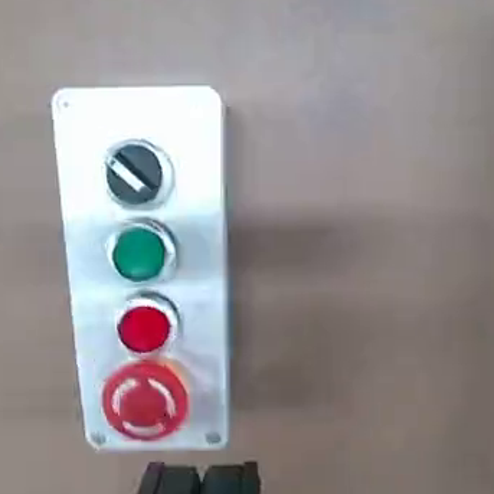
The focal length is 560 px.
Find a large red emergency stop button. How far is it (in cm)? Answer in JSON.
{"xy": [144, 399], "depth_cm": 24.8}
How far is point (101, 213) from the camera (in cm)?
24.0
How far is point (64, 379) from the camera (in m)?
0.340
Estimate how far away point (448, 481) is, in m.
0.358
